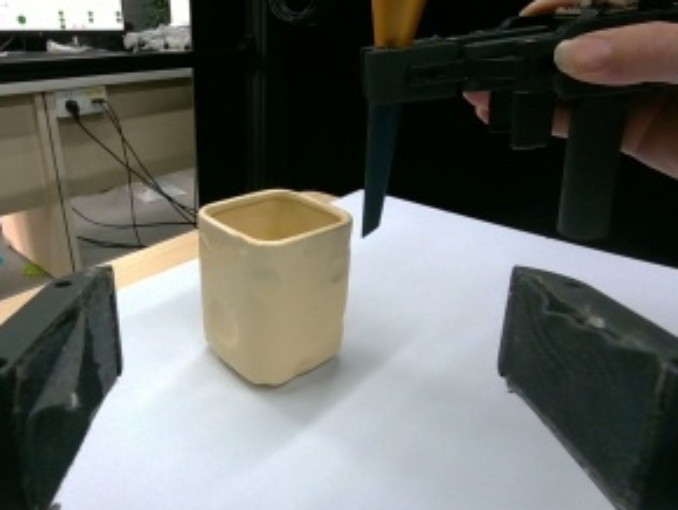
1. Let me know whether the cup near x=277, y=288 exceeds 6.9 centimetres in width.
yes
